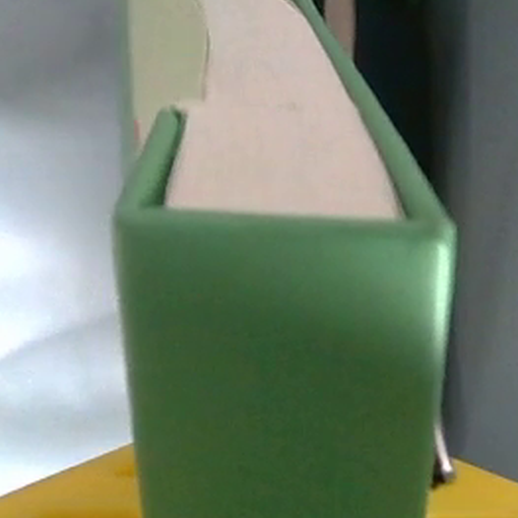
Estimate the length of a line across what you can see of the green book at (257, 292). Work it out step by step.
True size: about 2.1 cm
Endpoints: (121, 292), (450, 292)
Apparent size = 450 - 121 = 329 px
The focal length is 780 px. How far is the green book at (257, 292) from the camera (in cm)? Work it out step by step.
Distance = focal length * true size / apparent size = 780 * 2.1 / 329 = 5.0 cm
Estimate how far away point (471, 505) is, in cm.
7.2
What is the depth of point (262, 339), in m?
0.051
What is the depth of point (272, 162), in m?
0.061
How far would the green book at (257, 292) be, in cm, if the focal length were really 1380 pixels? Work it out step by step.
Distance = focal length * true size / apparent size = 1380 * 2.1 / 329 = 8.8 cm
